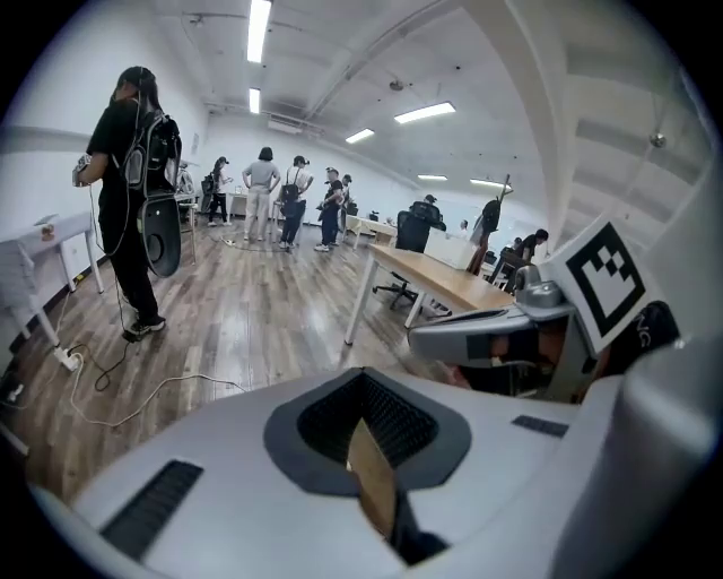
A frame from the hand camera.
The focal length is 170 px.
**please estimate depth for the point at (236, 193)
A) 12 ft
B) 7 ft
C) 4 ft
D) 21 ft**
A

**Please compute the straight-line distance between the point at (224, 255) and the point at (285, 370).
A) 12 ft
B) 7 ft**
B

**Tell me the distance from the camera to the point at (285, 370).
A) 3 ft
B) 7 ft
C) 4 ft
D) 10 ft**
A

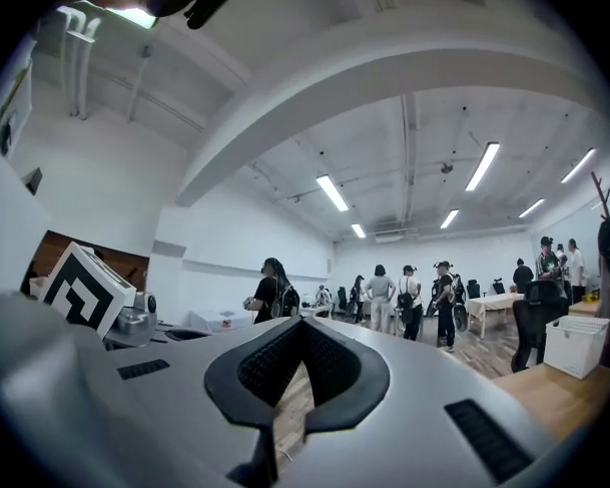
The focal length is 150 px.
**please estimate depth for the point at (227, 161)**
3 ft

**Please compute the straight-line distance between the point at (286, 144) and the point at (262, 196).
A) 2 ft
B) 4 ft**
B

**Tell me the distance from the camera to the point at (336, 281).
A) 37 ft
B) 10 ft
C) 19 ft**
C

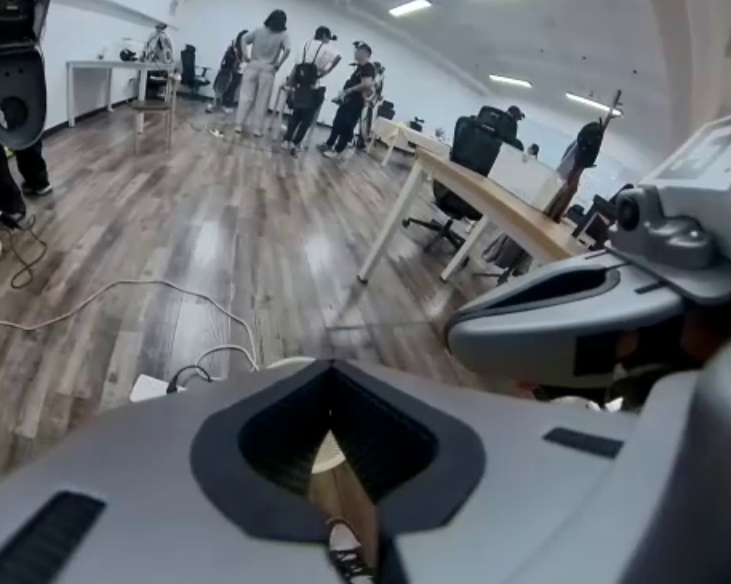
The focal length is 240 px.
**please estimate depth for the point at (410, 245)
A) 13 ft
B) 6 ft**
B

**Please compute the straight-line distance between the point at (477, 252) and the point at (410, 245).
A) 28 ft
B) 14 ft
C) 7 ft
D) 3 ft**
D

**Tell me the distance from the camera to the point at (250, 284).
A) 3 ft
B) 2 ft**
A

